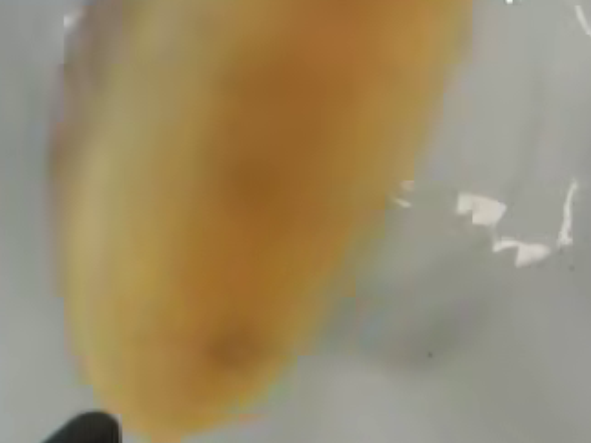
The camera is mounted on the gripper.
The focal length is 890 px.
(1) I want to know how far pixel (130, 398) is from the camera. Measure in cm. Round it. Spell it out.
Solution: Sixteen centimetres.
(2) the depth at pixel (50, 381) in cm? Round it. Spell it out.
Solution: Eighteen centimetres.
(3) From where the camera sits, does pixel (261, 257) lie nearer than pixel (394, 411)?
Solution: Yep.
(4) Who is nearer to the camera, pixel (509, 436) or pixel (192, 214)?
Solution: Pixel (192, 214).
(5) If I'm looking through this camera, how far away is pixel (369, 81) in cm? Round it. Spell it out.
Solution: Fifteen centimetres.
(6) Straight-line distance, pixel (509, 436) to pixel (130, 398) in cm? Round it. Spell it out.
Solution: Ten centimetres.
